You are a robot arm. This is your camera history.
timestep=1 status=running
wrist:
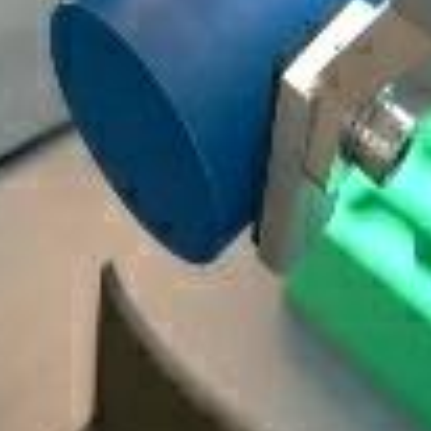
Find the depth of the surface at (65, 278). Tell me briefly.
14.9 inches.
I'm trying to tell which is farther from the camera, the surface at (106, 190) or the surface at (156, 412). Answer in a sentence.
My answer is the surface at (106, 190).
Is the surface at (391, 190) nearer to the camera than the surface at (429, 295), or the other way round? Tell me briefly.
the surface at (429, 295)
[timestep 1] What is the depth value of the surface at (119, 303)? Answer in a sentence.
Its depth is about 10.7 inches.
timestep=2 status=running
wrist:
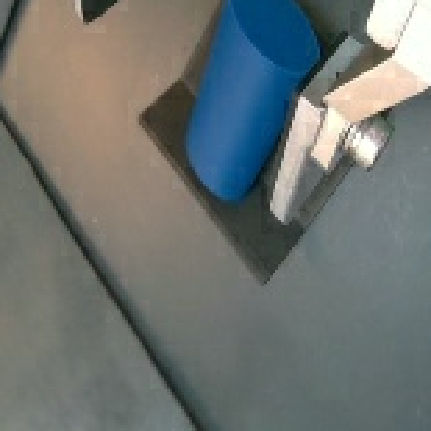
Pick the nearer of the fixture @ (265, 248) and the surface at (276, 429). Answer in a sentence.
The nearer one is the fixture @ (265, 248).
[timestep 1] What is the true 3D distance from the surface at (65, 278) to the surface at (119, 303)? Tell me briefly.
Approximately 4.6 inches.
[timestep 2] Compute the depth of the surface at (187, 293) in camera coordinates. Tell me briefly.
About 13.6 inches from the camera.
